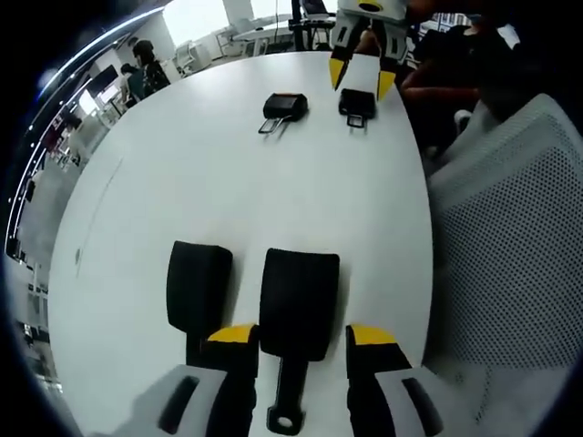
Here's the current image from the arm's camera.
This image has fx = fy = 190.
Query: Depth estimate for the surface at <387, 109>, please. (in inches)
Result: Approximately 8.7 in.
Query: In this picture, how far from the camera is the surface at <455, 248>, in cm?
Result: Approximately 13.9 cm.
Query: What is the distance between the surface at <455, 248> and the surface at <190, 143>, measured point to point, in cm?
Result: Approximately 35.7 cm.
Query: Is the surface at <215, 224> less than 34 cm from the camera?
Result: Yes.
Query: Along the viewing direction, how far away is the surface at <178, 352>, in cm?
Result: Approximately 13.0 cm.
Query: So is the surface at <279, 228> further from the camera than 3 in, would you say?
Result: Yes.
